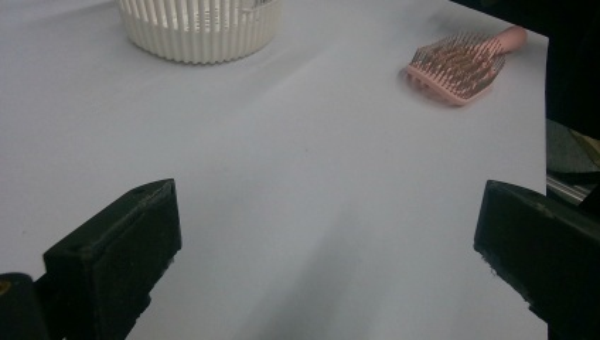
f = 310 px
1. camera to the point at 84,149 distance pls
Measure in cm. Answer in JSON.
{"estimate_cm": 19.1}
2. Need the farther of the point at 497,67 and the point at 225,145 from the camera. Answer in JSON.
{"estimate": "point at 497,67"}
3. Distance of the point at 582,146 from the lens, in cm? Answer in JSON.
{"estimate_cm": 151.7}
